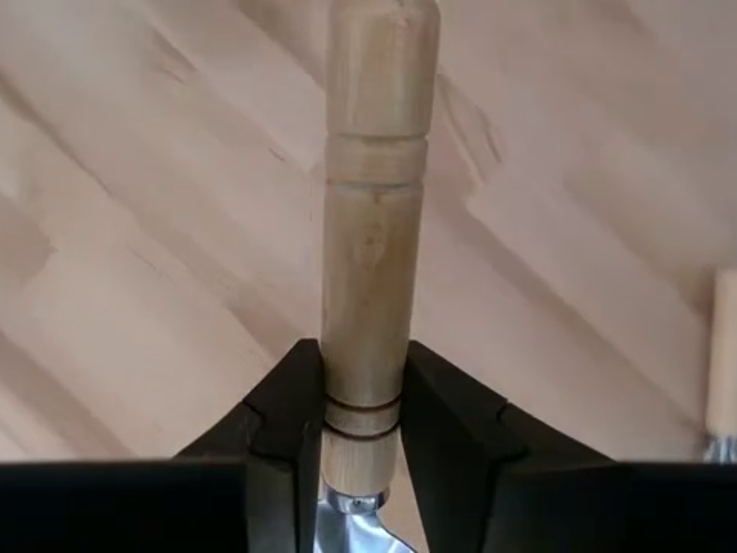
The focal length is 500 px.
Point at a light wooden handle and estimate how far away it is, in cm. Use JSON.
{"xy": [381, 29], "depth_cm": 6.9}
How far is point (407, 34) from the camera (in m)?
0.07
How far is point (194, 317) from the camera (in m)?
0.30
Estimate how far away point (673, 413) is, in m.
0.28
